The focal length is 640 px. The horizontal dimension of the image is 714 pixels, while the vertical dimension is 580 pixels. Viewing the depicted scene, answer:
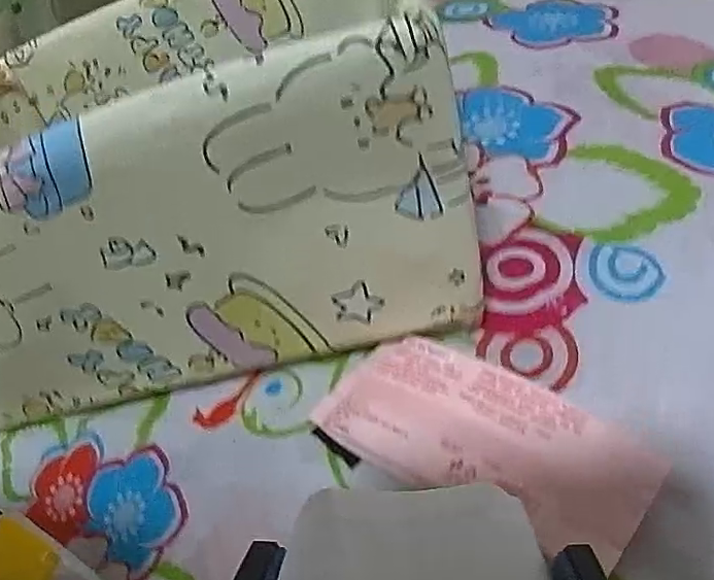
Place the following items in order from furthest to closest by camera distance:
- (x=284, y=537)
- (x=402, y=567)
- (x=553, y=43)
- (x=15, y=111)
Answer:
(x=553, y=43) → (x=15, y=111) → (x=284, y=537) → (x=402, y=567)

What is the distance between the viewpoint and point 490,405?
157 mm

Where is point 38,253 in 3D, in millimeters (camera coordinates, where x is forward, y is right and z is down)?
(153, -84, -12)

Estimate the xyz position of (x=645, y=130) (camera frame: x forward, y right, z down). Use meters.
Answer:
(0.249, 0.122, -0.073)

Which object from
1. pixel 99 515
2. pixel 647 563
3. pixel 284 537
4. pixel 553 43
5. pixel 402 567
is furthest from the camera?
pixel 553 43

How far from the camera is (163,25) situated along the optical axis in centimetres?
25.8

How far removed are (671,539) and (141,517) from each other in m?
0.146

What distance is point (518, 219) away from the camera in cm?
22.3

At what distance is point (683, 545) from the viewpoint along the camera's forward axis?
0.125 meters

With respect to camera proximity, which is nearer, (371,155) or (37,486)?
(371,155)

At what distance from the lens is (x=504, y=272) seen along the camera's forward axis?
0.205 m

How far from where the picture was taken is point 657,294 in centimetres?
18.2

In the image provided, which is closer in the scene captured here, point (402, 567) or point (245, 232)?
point (402, 567)

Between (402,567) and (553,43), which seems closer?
(402,567)

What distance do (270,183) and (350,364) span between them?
2.71 inches

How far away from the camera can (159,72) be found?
27.0cm

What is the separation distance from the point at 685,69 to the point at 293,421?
0.873 ft

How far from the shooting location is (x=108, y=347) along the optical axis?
7.13 inches

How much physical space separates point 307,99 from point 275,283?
53mm

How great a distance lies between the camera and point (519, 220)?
0.222 m

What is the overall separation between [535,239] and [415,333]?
0.060m

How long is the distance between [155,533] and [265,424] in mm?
46

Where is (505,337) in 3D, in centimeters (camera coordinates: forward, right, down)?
(18.5, 4.4, 1.4)
